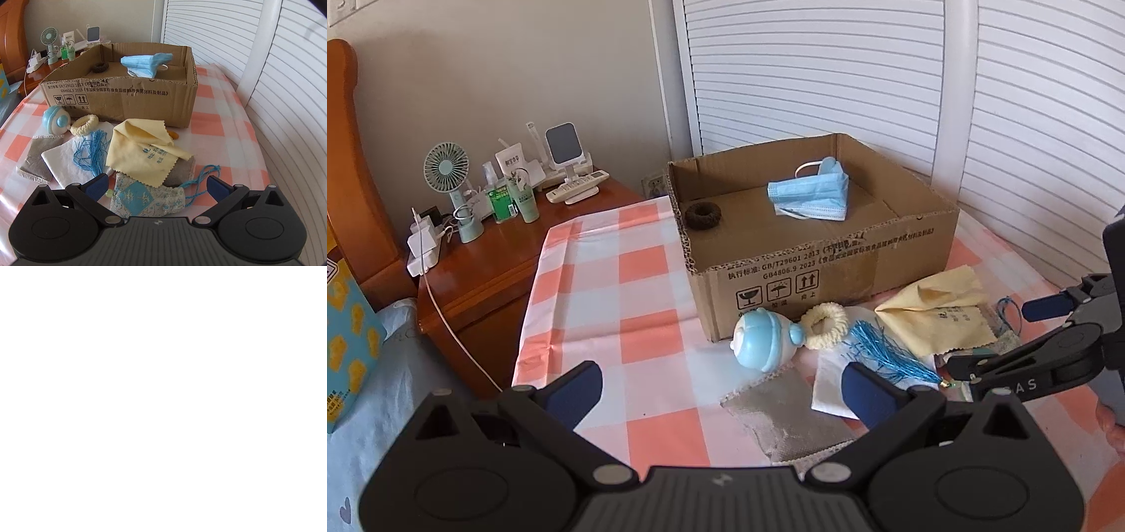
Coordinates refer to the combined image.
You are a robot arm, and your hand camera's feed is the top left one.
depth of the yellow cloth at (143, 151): 18 cm.
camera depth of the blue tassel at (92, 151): 19 cm.
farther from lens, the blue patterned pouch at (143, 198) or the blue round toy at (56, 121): The blue round toy.
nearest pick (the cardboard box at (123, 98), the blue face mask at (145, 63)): The cardboard box.
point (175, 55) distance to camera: 35 cm.
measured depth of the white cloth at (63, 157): 17 cm.
